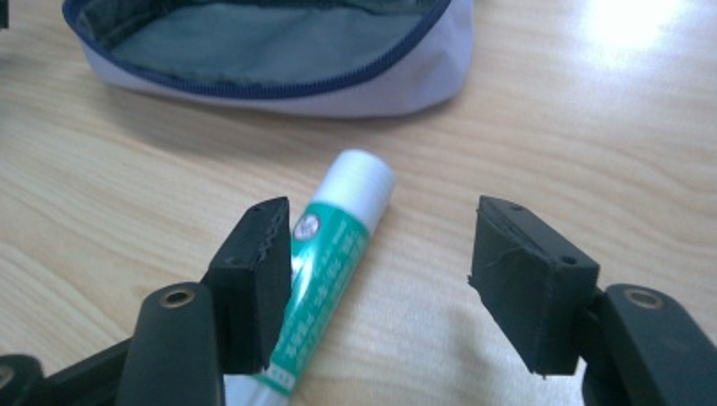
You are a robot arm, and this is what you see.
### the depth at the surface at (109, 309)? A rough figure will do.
14 centimetres

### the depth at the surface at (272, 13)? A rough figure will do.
25 centimetres

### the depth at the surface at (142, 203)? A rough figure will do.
17 centimetres

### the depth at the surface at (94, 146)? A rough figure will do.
20 centimetres

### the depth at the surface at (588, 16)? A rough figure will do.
22 centimetres

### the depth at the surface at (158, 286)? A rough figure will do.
15 centimetres

